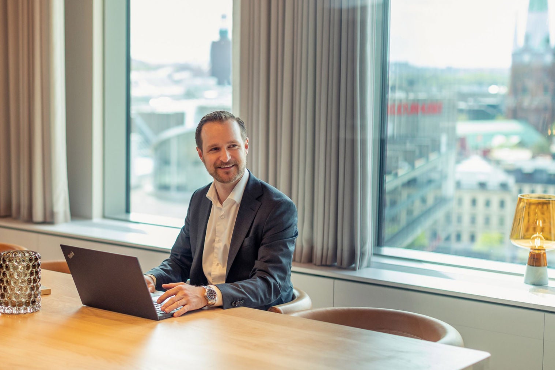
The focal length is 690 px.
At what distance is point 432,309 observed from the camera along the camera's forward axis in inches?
120

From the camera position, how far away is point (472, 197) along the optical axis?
3.40 m

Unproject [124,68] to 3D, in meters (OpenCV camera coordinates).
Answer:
(-1.03, -0.78, 4.56)

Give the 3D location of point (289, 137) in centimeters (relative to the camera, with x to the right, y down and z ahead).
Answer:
(6, -24, 342)

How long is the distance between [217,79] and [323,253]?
4.97 feet

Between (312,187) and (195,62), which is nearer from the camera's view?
(312,187)

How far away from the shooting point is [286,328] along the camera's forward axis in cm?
175

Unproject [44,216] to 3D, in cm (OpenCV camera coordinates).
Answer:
(-150, 20, 437)

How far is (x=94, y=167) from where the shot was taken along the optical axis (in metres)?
4.46

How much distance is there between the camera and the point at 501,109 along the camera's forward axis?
3.31 meters

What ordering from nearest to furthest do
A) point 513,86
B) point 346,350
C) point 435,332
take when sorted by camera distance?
point 346,350 < point 435,332 < point 513,86

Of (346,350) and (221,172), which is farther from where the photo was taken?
(221,172)

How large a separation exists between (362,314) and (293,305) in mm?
232

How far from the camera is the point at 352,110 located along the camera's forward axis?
3257 millimetres

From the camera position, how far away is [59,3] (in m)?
4.22

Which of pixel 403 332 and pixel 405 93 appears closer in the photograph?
pixel 403 332

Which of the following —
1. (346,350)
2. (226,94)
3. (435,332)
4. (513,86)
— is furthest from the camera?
(226,94)

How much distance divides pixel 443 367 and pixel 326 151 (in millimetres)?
1928

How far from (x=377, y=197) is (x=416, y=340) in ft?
6.36

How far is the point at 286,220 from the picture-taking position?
235cm

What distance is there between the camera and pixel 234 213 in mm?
2474

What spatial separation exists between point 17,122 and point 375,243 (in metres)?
2.46

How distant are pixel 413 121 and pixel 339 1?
0.72m
